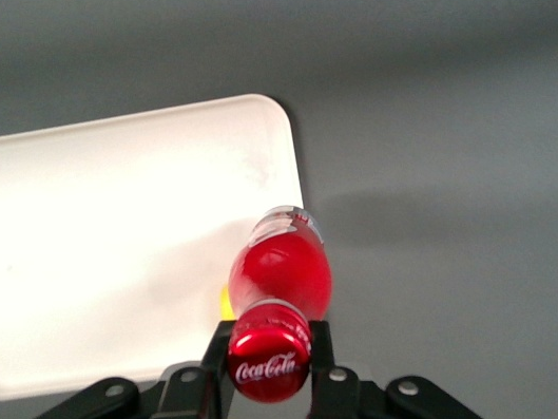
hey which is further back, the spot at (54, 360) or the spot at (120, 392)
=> The spot at (54, 360)
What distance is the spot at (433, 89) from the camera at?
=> 36.6 centimeters
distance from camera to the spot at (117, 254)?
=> 40.3 centimeters
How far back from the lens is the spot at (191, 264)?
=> 40.3 centimeters
